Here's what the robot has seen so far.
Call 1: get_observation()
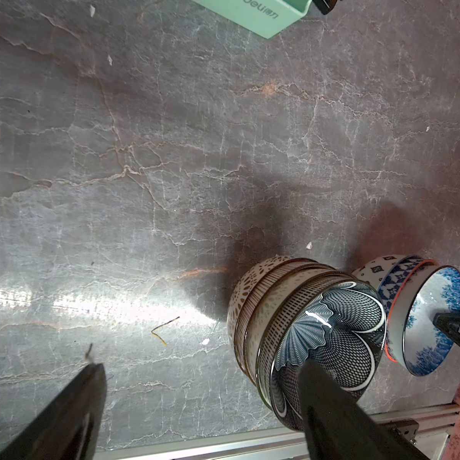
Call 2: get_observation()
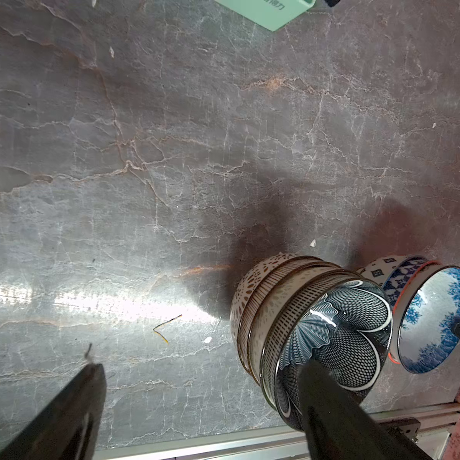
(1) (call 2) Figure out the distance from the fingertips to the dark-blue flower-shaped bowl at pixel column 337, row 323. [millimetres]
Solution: 183 mm
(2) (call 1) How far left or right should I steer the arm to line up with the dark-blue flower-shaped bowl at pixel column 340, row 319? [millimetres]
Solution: 124 mm to the right
